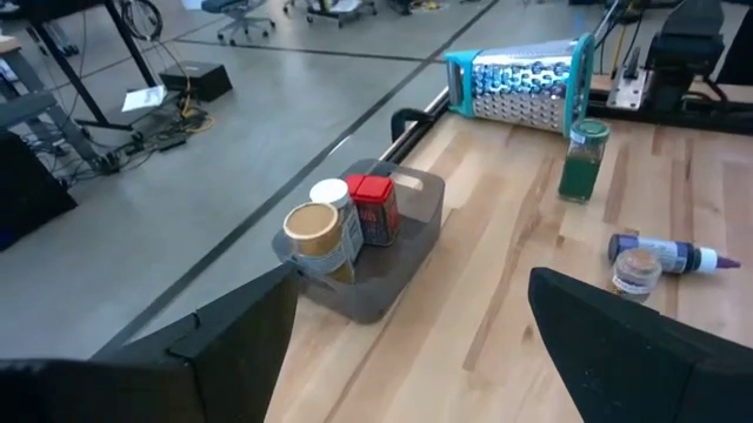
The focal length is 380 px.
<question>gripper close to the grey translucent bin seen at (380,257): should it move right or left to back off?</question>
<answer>right</answer>
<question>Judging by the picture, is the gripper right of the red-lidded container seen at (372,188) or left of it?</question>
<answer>right</answer>
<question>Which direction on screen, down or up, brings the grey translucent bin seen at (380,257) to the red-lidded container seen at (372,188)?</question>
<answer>up</answer>
